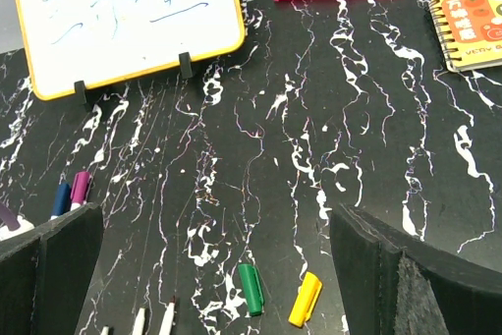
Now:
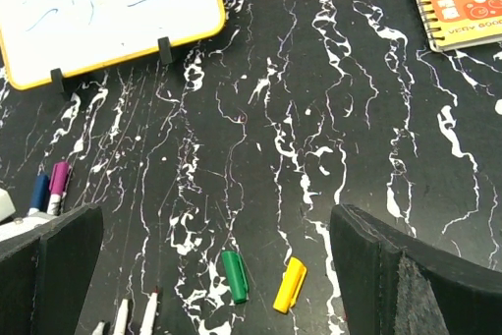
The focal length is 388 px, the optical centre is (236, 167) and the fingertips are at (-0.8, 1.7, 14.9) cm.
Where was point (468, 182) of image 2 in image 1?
[484, 202]
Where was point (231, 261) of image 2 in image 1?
[247, 274]
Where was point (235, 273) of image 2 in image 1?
[251, 286]
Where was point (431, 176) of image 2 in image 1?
[447, 195]
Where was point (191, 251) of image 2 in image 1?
[207, 263]
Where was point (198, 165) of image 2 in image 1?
[216, 178]
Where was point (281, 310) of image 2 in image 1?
[296, 324]
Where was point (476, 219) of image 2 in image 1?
[492, 239]
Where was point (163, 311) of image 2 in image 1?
[180, 321]
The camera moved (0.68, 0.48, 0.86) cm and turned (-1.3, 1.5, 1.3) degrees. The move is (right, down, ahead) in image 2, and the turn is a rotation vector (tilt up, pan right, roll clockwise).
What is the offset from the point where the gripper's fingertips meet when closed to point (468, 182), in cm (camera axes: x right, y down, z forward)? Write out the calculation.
Same point in image 1: (484, 202)
Lens distortion: small
Corrected for the turn = (484, 202) rotated by (1.3, -1.5, -1.3) degrees = (470, 187)
Parallax in y = 187 − 182 = 5 px, too small to triangulate
Estimated depth ≈ 30.2 cm
Right of the camera ≈ 18.2 cm
Down from the camera ≈ 1.1 cm
From the fingertips = (right, down, depth) − fingertips = (18.2, 1.1, 30.2) − (-0.8, 1.7, 14.9) = (19.0, -0.6, 15.3) cm
Between the fingers? no
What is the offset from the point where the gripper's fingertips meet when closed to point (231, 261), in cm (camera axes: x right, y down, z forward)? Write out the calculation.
Same point in image 1: (247, 274)
Lens distortion: small
Corrected for the turn = (247, 274) rotated by (1.3, -1.5, -1.3) degrees = (239, 264)
Parallax in x = 239 − 231 = 8 px, too small to triangulate
Estimated depth ≈ 31.9 cm
Right of the camera = (x − centre x) × depth / focal length = (231 − 236) × 31.9 / 388 = -0.4 cm
Down from the camera = (y − centre y) × depth / focal length = (261 − 167) × 31.9 / 388 = 7.7 cm
From the fingertips = (right, down, depth) − fingertips = (-0.4, 7.7, 31.9) − (-0.8, 1.7, 14.9) = (0.4, 6.0, 17.0) cm
Between the fingers? no
